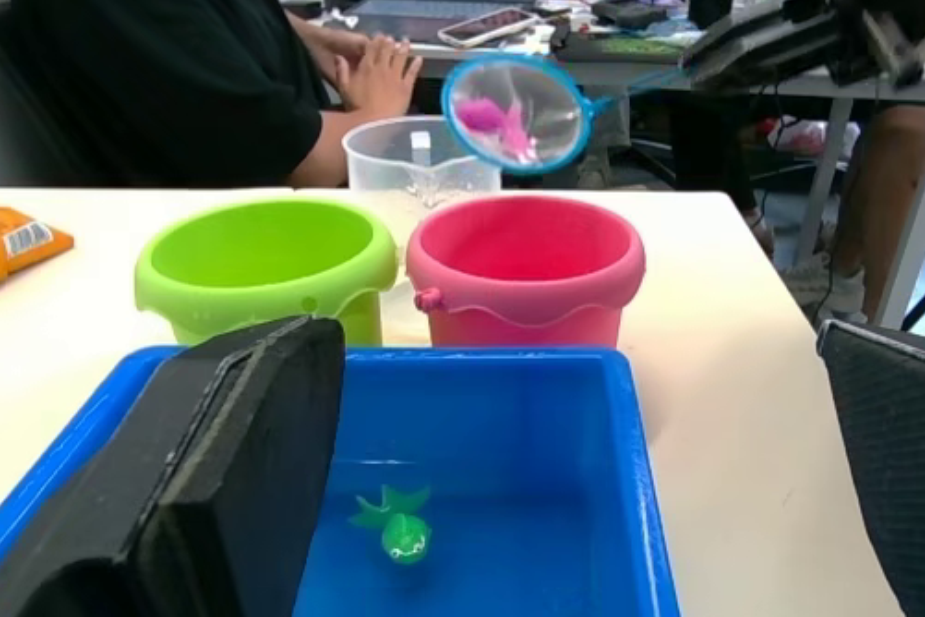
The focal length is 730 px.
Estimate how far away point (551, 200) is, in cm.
39.2
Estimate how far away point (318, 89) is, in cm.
99.2
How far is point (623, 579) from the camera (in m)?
0.21
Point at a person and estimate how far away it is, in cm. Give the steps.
Pixel: (176, 48)
Opposite edges: (19, 62), (420, 62)
Size in pixels = 420 - 19 = 401 px
Actual size: about 45.8 cm
Depth = focal length * actual size / size in pixels = 730 * 45.8 / 401 = 83.4 cm
